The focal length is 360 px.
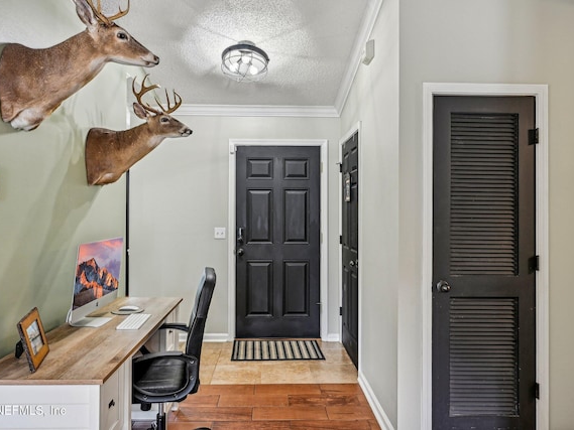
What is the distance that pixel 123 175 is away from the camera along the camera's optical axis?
2.72m

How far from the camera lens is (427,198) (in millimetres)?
1974

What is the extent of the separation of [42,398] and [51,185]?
107cm

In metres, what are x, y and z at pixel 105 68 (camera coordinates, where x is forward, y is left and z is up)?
(2.53, 1.29, 1.04)

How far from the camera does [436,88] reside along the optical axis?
1986 millimetres

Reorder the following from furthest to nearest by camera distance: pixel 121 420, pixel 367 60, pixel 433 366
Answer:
pixel 367 60 > pixel 433 366 > pixel 121 420

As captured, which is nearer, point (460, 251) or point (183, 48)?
point (460, 251)

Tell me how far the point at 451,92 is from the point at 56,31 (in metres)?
2.15

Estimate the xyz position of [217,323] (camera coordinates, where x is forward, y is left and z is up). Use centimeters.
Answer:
(386, 75, -117)

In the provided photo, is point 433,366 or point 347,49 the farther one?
point 347,49

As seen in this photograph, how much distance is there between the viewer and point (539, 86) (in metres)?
2.03

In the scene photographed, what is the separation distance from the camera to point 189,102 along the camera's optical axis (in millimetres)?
3769

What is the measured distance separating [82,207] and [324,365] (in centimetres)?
235

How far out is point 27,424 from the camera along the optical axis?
128 cm

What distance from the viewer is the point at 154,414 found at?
2339 mm

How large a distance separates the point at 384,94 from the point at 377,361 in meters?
1.70

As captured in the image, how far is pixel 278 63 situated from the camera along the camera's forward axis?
3.02 m

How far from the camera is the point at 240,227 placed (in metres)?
3.85

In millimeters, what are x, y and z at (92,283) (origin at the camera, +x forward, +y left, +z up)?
(1971, 1077, -379)

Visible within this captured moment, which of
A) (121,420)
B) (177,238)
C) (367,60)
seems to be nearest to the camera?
(121,420)

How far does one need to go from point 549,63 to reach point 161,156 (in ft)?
10.8

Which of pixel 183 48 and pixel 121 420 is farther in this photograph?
pixel 183 48

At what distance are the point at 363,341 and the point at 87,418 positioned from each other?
202 centimetres
